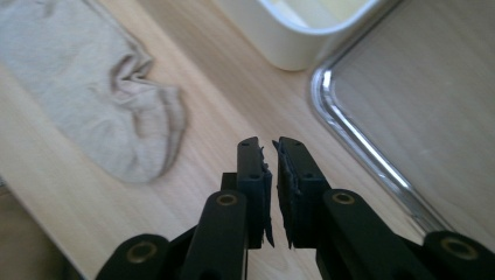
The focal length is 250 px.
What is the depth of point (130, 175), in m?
0.193
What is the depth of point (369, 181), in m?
0.190
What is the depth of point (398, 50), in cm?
19.3
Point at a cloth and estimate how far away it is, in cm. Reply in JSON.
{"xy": [77, 61], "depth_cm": 19.7}
